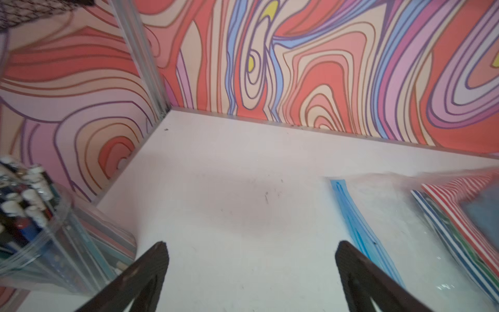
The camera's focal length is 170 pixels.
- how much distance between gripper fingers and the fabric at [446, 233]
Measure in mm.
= 386
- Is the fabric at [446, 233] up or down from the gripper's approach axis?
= down
